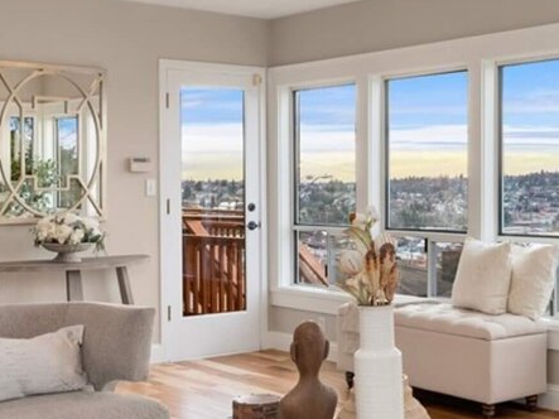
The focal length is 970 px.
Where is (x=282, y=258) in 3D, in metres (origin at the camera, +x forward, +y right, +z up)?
(7.13, 0.02, -0.36)

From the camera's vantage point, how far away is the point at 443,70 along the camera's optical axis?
19.5 ft

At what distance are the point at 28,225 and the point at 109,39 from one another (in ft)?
4.34

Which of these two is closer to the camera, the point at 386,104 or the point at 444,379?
the point at 444,379

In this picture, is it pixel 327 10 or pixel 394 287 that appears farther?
pixel 327 10

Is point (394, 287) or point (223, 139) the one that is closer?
point (394, 287)

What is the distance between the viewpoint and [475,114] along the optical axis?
223 inches

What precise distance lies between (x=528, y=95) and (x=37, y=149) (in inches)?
120

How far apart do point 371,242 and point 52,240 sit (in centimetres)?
401

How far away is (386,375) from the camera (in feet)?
6.85

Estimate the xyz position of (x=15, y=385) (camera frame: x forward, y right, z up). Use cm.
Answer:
(336, -89, -59)

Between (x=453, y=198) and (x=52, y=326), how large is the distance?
2.99 m

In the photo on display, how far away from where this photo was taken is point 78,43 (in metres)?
6.33

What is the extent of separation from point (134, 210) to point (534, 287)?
276cm

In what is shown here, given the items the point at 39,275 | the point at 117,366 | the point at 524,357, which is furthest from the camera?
the point at 39,275

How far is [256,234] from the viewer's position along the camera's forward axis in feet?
23.5

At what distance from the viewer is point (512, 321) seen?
16.7 feet

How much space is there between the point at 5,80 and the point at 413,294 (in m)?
2.87

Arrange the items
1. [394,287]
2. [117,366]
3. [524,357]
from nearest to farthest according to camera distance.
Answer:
1. [394,287]
2. [117,366]
3. [524,357]

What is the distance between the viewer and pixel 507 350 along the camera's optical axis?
498 centimetres

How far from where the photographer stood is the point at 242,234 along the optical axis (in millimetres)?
7115

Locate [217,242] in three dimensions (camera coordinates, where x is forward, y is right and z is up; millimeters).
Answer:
(7059, -440, -241)

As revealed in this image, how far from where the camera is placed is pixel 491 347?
492 cm
